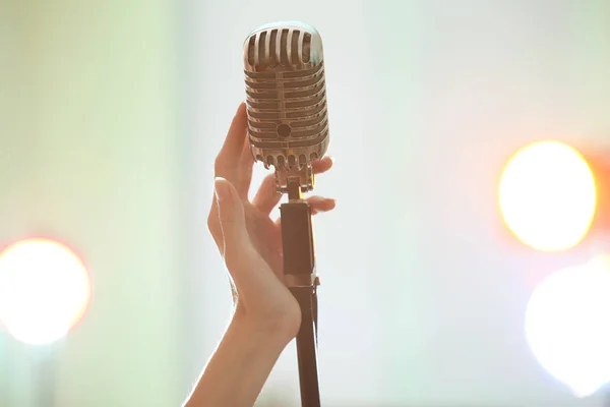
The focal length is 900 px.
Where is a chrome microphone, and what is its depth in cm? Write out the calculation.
Position in the image: (287, 99)
Endpoints: (281, 21), (303, 190)
Size in pixels = √((303 - 281)² + (190 - 21)²) = 170 px
True size ≈ 17.0 cm
Depth = focal length · true size / size in pixels = 900 · 17.0 / 170 = 90.0 cm
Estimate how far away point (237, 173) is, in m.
1.058
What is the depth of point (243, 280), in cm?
94.7
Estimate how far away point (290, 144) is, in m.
0.927
